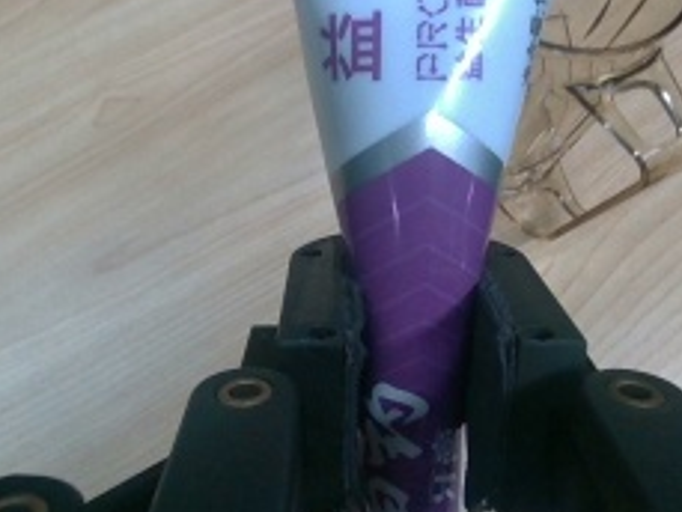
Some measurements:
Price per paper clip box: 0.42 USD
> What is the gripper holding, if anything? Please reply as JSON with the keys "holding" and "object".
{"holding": true, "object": "purple and white tube"}
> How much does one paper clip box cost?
0.42 USD
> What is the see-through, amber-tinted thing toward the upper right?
A clear amber plastic or glass container
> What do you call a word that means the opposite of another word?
An antonym
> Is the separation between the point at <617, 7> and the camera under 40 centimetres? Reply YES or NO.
YES
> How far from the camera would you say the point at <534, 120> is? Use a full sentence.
The camera is separated from the point at <534, 120> by 23.5 centimetres.
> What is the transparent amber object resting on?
It is resting on a light wood-grain surface.
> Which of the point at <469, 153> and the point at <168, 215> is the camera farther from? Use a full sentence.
Given the point at <469, 153> and the point at <168, 215>, the farther one from the lens is the point at <168, 215>.
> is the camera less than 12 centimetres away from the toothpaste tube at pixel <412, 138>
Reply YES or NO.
YES
